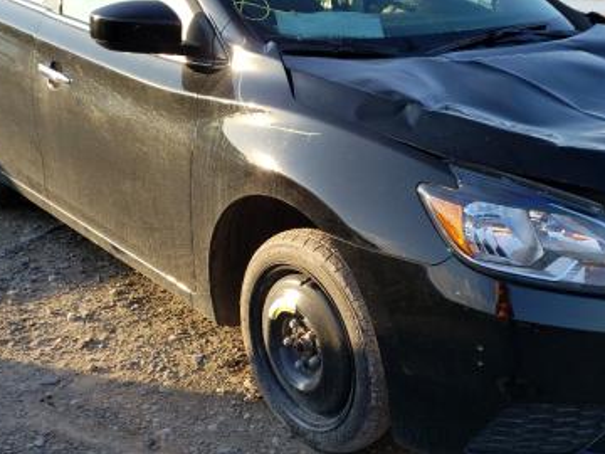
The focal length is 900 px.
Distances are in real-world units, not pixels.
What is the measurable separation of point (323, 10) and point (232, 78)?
0.51 m

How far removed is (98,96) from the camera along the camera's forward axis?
350 centimetres

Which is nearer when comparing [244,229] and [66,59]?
[244,229]

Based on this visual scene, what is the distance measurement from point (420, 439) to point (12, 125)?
2.70 meters

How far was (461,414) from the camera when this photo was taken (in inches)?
90.5

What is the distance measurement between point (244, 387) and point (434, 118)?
136 cm

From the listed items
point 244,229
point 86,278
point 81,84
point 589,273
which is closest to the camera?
point 589,273

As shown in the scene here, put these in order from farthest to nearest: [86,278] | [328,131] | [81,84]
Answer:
[86,278] → [81,84] → [328,131]

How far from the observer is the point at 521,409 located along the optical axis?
2.23 metres

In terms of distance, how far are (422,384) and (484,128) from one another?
27.1 inches

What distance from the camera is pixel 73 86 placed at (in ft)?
12.0

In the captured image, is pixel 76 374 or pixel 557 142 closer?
pixel 557 142

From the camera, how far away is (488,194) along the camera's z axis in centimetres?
221

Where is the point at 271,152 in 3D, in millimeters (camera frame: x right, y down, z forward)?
(-91, -222, 2682)

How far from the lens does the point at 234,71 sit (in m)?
2.89

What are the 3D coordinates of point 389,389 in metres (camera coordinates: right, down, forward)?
(0.24, 0.44, 2.47)

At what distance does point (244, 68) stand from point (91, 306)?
1.58 m

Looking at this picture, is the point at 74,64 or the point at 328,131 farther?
the point at 74,64

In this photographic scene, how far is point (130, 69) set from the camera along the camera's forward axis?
10.9 feet

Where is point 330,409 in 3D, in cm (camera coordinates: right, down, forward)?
(9, 56, 278)

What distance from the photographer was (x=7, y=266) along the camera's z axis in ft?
14.5

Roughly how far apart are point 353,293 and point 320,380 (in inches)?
16.4

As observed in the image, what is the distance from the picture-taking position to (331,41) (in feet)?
9.85
